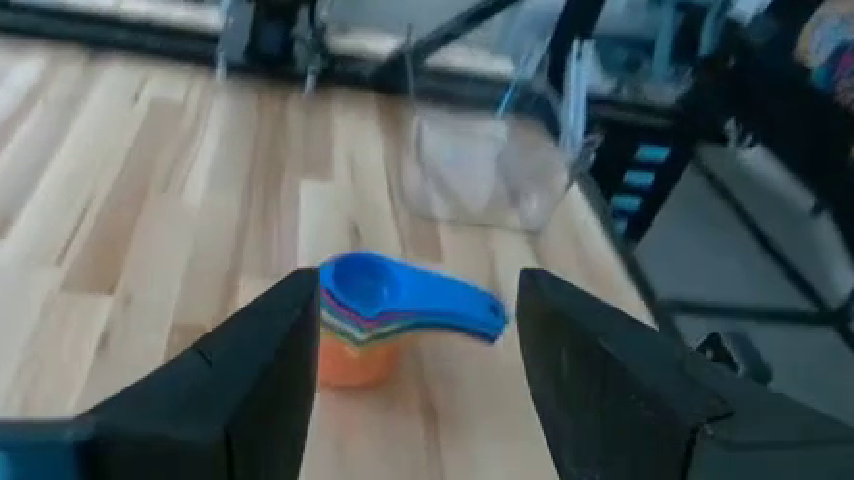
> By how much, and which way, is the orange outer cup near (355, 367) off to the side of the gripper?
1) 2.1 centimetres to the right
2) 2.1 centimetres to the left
2
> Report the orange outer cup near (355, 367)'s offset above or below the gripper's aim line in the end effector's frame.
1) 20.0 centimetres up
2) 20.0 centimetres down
2
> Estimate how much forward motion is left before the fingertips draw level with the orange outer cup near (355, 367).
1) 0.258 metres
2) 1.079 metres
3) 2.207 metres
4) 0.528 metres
1
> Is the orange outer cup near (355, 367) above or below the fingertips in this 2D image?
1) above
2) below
2
